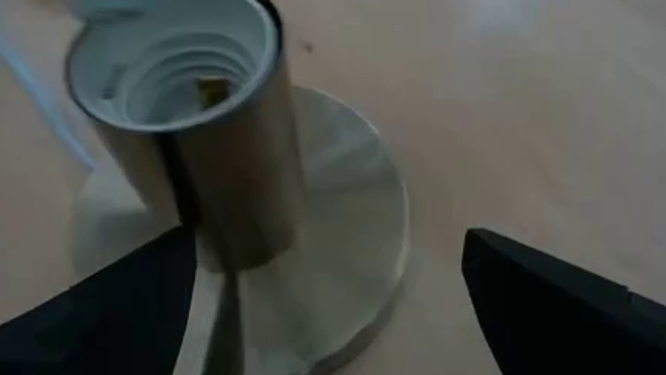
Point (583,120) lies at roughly 17.2 cm from the camera.
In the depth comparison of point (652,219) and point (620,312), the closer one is point (620,312).
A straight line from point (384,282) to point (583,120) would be 8.9 cm long.
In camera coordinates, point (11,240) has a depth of 15.6 cm.
